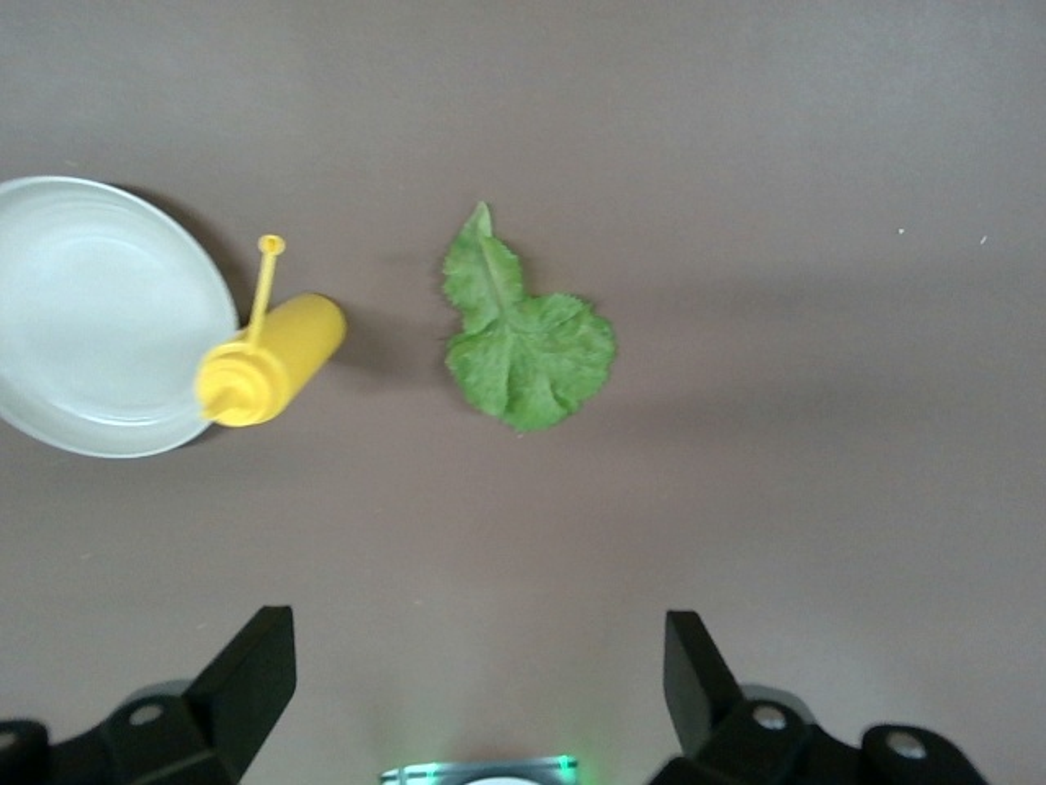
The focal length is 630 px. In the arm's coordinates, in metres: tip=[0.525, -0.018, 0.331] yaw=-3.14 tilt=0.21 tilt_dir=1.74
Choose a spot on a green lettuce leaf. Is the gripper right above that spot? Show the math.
Green lettuce leaf: at (528, 358)
Where the gripper would land: (492, 341)
Error right in the picture ~ 0.027 m
Error up in the picture ~ -0.014 m
Picture right, in the arm's axes = (cos(yaw), sin(yaw)) = (cos(-3.14), sin(-3.14)) = (-1.000, -0.002)
Picture up, in the arm's axes = (-sin(yaw), cos(yaw)) = (0.002, -1.000)
Move = error right * picture right + error up * picture up = 0.027 * (-1.000, -0.002) + (-0.014) * (0.002, -1.000) = (-0.027, 0.014) m
Target = tip + move = (0.525, -0.018) + (-0.027, 0.014) = (0.498, -0.004) m
Distance to move = sqrt((-0.027)**2 + 0.014**2) = 0.030 m
Lined up (within 0.02 m)? 0.030 >= 0.02, so no
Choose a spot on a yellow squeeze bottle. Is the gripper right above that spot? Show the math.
Yellow squeeze bottle: at (249, 376)
Where the gripper would land: (492, 341)
Error right in the picture ~ -0.122 m
Error up in the picture ~ 0.018 m, ignoring height (the point only appears below the landing spot because of the viewpoint)
Picture right, in the arm's axes = (cos(yaw), sin(yaw)) = (cos(-3.14), sin(-3.14)) = (-1.000, -0.002)
Picture up, in the arm's axes = (-sin(yaw), cos(yaw)) = (0.002, -1.000)
Move = error right * picture right + error up * picture up = -0.122 * (-1.000, -0.002) + 0.018 * (0.002, -1.000) = (0.122, -0.018) m
Target = tip + move = (0.525, -0.018) + (0.122, -0.018) = (0.647, -0.036) m
Distance to move = sqrt(0.122**2 + (-0.018)**2) = 0.123 m
Lined up (within 0.02 m)? 0.123 >= 0.02, so no
